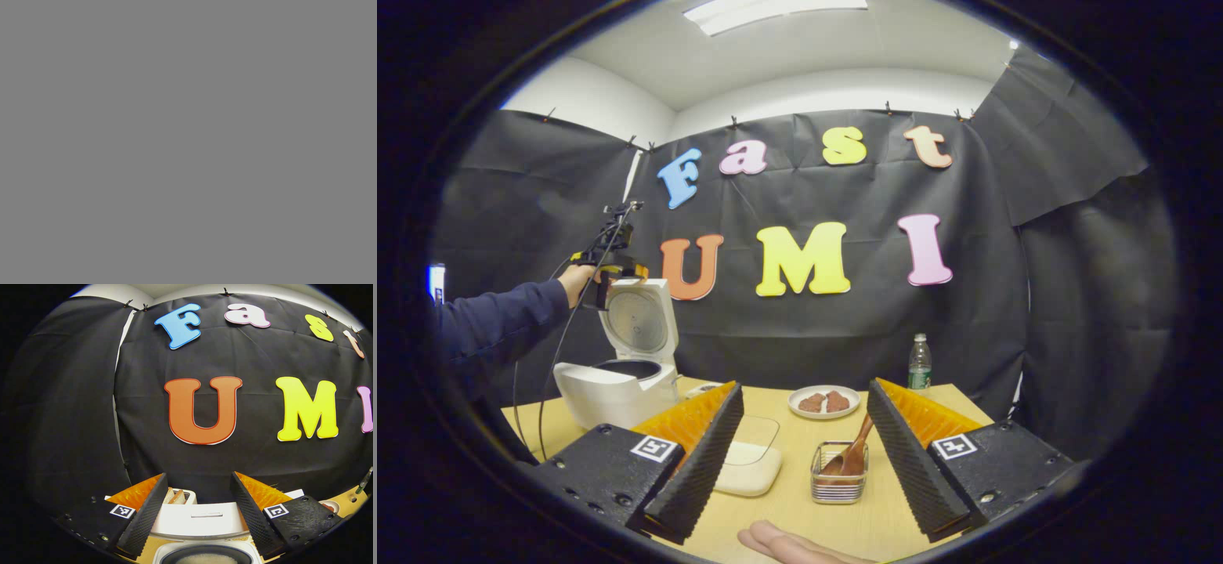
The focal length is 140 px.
[request] the toaster seen at <192, 497> further from lens than the point at <207, 451>
(Y/N)
[reply] N
[request] How far does the point at <116, 389> lie from the point of view of this shot in cm? Use a full sentence.
[reply] The point at <116, 389> has a depth from the camera of 58.8 centimeters.
[request] Let me know the depth of the point at <116, 486>. (in cm) Use a full sentence.
[reply] The distance from the camera to the point at <116, 486> comes out to 54.8 centimeters.
[request] how far is it the toaster seen at <192, 497> to the point at <290, 460>
(in cm) Use a full sentence.
[reply] The Euclidean distance from the toaster seen at <192, 497> to the point at <290, 460> measures 41.9 centimeters.
[request] Where along the depth axis is the point at <209, 414>, counting from the camera in cm? Use a full sentence.
[reply] In this image, the depth of the point at <209, 414> is roughly 52.1 centimeters.
